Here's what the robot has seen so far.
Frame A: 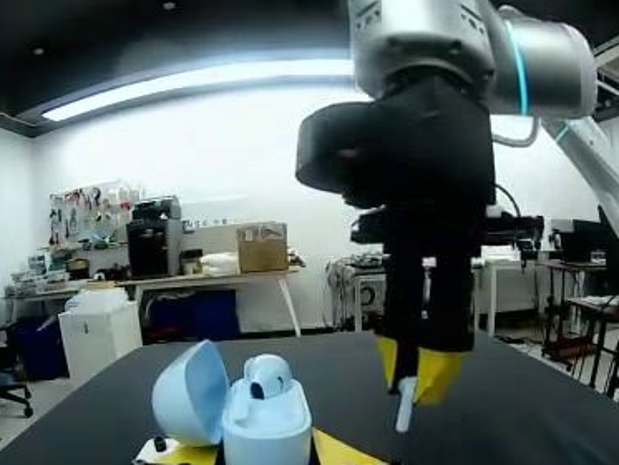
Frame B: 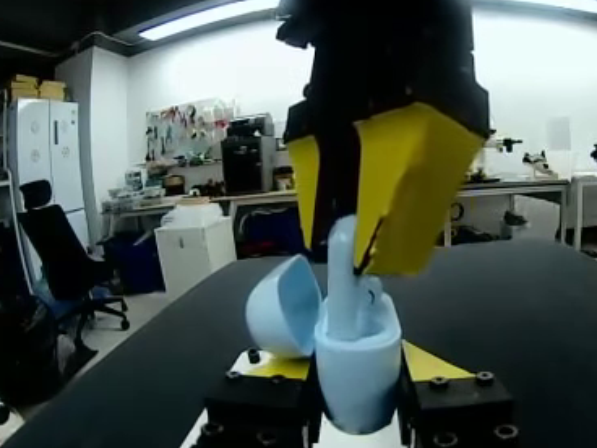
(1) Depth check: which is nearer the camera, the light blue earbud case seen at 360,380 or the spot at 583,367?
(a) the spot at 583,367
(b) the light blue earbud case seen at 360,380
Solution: b
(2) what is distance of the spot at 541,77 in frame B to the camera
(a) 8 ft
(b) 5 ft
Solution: a
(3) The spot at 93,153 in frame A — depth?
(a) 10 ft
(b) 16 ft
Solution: a
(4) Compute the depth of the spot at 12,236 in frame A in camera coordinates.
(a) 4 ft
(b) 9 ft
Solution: b
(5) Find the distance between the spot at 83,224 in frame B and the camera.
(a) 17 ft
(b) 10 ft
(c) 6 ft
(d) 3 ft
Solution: b
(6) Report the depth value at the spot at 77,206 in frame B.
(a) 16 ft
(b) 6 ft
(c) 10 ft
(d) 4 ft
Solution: c
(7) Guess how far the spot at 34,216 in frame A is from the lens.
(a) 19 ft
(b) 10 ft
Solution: b
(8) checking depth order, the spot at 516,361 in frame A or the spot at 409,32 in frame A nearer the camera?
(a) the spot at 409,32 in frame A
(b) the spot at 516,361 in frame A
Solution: a
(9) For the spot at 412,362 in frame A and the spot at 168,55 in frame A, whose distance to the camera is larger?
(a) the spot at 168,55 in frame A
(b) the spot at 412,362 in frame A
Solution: a
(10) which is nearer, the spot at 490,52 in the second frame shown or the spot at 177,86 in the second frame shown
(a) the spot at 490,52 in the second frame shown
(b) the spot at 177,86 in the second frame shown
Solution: a
